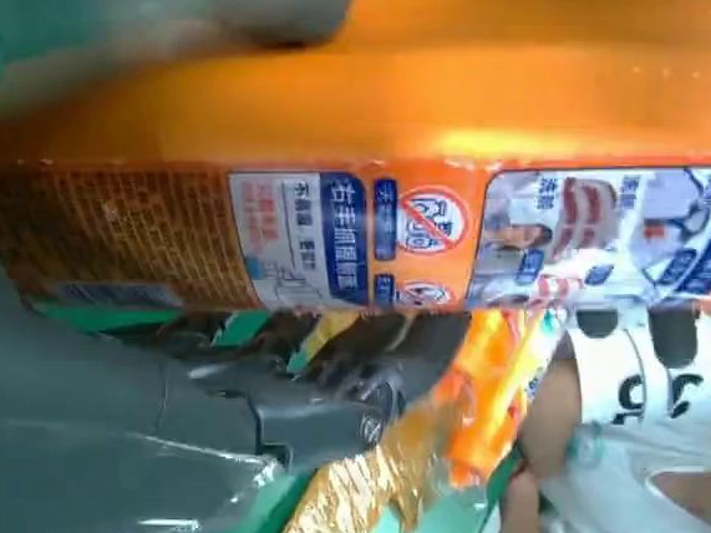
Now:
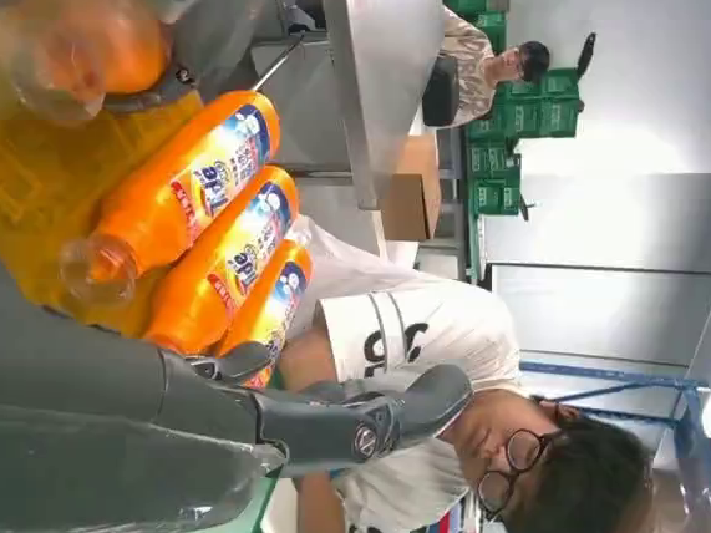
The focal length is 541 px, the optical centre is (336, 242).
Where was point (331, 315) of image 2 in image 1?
[582, 359]
